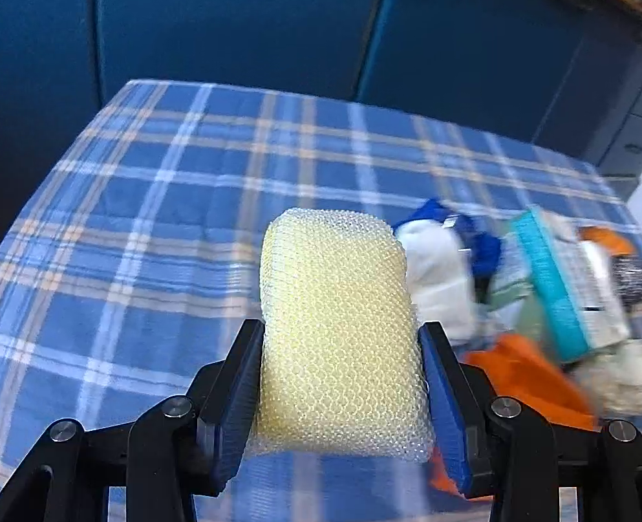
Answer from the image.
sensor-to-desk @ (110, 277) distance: 8.2 inches
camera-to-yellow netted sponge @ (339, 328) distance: 4.3 inches
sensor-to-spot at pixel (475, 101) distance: 25.8 inches
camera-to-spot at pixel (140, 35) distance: 16.1 inches
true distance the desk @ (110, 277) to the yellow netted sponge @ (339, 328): 6.4 inches
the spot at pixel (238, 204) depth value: 10.4 inches
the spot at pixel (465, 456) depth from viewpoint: 2.7 inches
